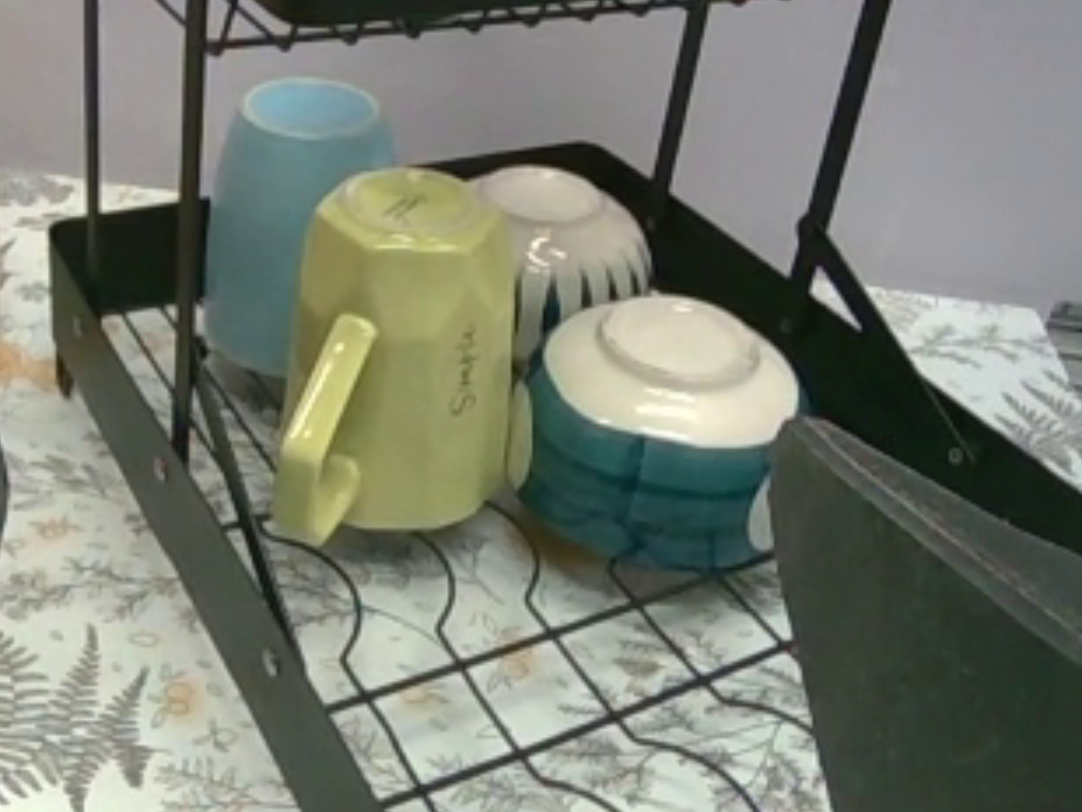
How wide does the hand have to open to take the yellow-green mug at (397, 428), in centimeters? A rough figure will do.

Approx. 7 centimeters.

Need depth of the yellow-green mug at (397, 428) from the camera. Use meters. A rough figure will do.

Approx. 0.47 meters.

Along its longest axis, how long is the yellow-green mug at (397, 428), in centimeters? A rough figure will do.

Approx. 13 centimeters.

